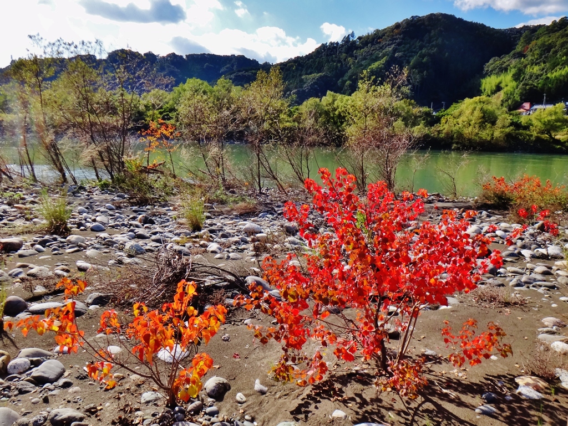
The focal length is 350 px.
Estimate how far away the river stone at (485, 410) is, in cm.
209.8
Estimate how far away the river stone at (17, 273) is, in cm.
370.7
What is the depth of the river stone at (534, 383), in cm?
239.3
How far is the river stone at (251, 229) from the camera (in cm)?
660.9
